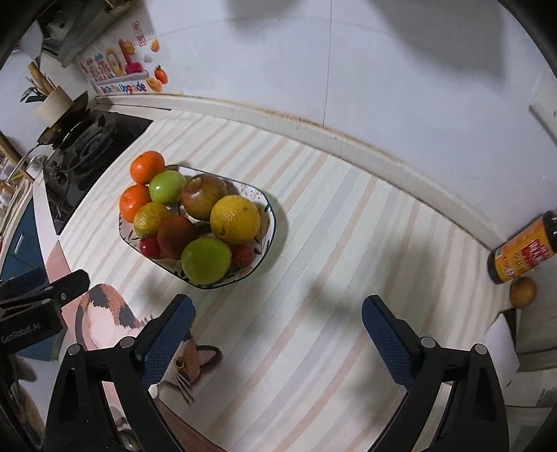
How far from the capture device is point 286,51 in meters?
0.241

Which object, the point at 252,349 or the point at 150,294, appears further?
the point at 150,294

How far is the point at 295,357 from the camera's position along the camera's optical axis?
0.220m

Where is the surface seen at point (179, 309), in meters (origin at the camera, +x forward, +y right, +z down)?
(0.094, -0.050, 0.041)

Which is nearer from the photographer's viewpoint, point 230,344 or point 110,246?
point 230,344

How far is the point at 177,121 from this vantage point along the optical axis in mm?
453

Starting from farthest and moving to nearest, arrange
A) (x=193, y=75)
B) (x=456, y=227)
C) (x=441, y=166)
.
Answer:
(x=193, y=75)
(x=456, y=227)
(x=441, y=166)

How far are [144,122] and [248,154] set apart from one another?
0.372 m

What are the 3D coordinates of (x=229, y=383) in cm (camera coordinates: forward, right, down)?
(20.6, -6.0, 19.0)

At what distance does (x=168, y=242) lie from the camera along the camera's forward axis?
23.8 cm

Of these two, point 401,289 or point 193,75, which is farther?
point 193,75

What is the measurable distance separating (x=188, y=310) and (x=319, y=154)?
1.096 feet

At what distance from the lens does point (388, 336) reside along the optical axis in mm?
79

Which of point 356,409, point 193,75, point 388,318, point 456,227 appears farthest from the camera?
point 193,75

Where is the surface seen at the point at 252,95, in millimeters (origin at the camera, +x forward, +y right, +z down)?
(351, -47, -246)

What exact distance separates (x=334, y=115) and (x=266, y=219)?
0.651 ft

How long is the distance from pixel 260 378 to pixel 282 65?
0.433m

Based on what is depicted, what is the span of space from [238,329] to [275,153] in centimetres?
29.0

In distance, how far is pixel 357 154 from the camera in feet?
1.075

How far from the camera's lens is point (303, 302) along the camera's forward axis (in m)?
0.252

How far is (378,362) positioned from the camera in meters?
0.207

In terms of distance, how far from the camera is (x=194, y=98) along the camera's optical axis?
42.7cm

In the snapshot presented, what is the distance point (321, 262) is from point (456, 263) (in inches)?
9.11
